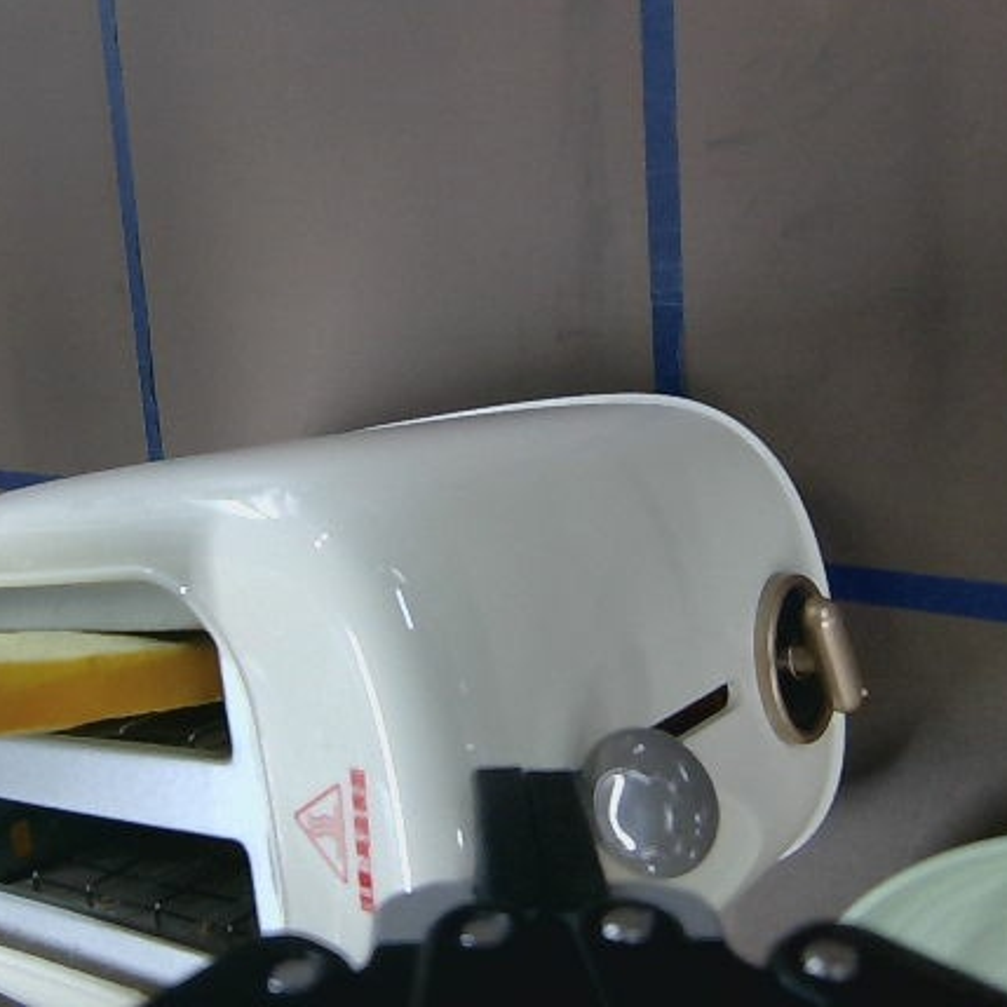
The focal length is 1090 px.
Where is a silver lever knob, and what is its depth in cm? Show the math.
Pixel: (658, 799)
Edges: (627, 732), (675, 876)
Apparent size = sqrt((675 - 627)^2 + (876 - 732)^2) = 152 px
Real size: about 2.4 cm
Depth = focal length * real size / apparent size = 1090 * 2.4 / 152 = 17.2 cm
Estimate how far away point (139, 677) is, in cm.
21.6
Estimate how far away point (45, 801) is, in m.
0.254
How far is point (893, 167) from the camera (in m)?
0.270
